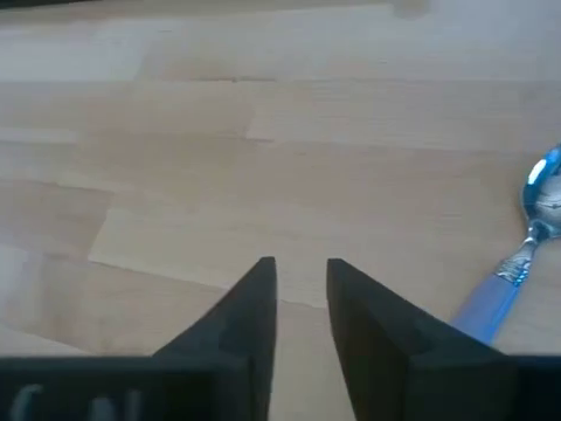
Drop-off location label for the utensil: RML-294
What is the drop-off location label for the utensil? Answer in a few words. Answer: RML-294
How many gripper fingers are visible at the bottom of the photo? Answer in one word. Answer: Two
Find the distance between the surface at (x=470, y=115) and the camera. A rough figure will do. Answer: ~205 millimetres.
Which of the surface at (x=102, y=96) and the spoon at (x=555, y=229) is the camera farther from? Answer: The surface at (x=102, y=96).
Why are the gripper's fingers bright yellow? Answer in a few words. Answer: They aren't yellow; they're black.
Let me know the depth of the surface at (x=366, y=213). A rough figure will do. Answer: ~195 millimetres.
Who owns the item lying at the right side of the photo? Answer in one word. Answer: Unknown
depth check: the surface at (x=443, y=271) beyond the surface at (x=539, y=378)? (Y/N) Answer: Y.
